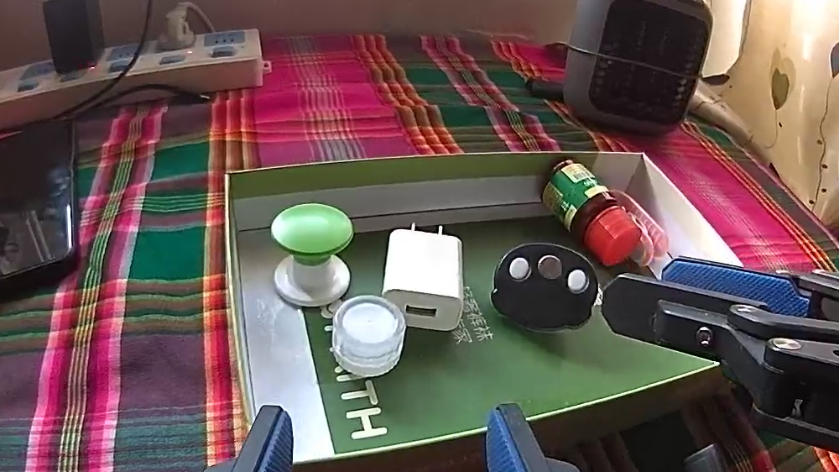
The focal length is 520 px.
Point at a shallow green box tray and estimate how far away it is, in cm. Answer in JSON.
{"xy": [429, 197], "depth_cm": 26.2}
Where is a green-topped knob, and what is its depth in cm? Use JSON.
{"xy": [310, 231], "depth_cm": 20.7}
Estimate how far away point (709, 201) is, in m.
0.33
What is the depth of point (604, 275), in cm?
25.2
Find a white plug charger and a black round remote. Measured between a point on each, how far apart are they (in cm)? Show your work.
White plug charger: at (424, 277), depth ≈ 20.8 cm
Black round remote: at (546, 285), depth ≈ 21.7 cm
Difference across the image ≈ 5.4 cm
Depth difference = 21.7 - 20.8 = 0.9 cm
Total distance = sqrt(difference across the image^2 + depth difference^2) = sqrt(5.4^2 + 0.9^2) = 5.5 cm
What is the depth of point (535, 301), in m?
0.22
